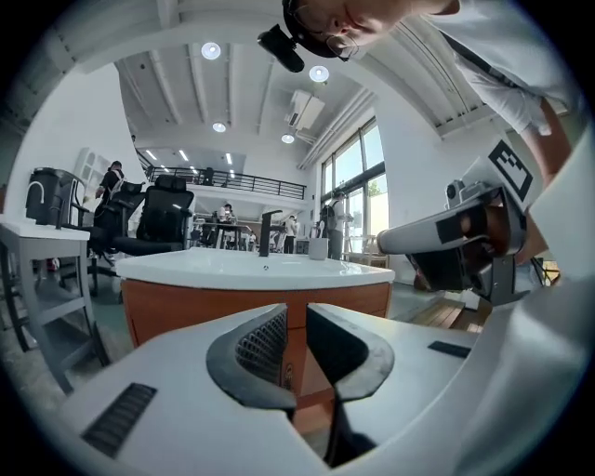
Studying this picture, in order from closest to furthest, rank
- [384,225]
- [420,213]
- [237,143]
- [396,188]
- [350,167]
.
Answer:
1. [420,213]
2. [396,188]
3. [384,225]
4. [350,167]
5. [237,143]

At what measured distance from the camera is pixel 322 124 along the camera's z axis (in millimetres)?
4972

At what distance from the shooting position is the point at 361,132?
3.89 meters

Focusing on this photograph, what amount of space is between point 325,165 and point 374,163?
3.00 meters

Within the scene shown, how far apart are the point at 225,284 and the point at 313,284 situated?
0.16 meters

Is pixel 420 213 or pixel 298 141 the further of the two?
pixel 298 141

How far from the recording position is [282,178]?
22.154 feet

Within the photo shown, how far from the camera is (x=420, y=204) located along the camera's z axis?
205.5 cm

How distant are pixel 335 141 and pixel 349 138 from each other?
55.0cm

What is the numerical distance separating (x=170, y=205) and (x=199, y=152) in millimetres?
7328

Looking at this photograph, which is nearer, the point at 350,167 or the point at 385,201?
the point at 385,201

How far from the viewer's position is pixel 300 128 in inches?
192.74

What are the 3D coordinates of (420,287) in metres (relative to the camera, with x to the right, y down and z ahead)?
(1.939, 0.801, 1.719)

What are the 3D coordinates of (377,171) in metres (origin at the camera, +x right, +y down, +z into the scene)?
(2.223, -1.823, 3.371)

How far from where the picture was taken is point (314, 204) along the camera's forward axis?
6190mm

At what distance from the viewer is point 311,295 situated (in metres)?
0.26

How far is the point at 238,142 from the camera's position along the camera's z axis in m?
5.79
